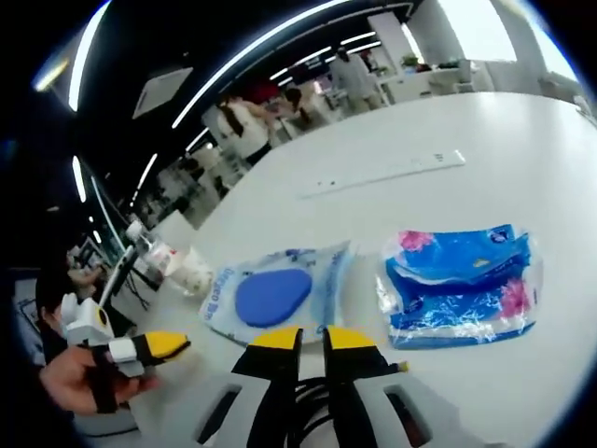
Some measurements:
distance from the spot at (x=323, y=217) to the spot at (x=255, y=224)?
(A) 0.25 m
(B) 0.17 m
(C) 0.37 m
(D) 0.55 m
B
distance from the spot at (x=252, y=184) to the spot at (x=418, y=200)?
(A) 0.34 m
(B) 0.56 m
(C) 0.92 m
B
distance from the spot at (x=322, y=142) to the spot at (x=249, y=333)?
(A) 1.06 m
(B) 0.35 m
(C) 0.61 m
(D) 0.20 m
C
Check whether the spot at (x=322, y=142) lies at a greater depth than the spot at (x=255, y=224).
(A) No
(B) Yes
B
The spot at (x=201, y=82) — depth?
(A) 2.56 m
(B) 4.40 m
A
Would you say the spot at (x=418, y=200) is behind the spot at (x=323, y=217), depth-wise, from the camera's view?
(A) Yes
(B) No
B
